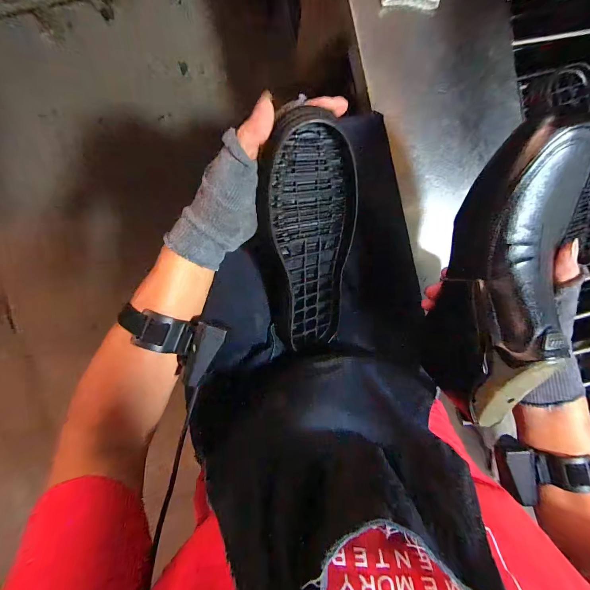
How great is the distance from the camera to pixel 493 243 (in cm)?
26.4

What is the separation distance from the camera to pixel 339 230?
369 mm

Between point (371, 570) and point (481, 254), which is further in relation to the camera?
point (481, 254)

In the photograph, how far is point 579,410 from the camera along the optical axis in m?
0.323

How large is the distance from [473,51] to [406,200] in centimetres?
23.1

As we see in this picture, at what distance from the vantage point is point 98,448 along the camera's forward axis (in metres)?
0.279

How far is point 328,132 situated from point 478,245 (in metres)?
0.175

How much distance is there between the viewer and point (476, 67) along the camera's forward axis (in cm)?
44.3

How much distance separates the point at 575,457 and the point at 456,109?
470mm

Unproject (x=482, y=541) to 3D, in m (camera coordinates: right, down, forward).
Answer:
(0.132, 0.173, 0.212)

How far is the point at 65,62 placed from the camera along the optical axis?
1015 mm

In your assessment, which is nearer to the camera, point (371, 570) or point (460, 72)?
point (371, 570)

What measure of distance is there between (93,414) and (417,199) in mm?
484

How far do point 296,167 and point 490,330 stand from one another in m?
0.236

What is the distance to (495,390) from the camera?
0.918 feet

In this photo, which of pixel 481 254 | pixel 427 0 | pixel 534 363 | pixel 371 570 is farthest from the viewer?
pixel 427 0

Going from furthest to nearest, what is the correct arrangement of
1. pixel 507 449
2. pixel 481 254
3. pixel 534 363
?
pixel 507 449 > pixel 481 254 > pixel 534 363

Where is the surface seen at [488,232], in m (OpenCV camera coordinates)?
(0.171, -0.055, 0.266)

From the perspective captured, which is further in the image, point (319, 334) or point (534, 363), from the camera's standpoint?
point (319, 334)

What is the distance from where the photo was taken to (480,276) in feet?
0.904

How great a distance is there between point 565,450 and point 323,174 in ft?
1.287

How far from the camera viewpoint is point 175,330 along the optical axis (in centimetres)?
30.4

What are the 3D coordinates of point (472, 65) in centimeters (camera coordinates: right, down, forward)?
(26.1, -33.9, 44.4)
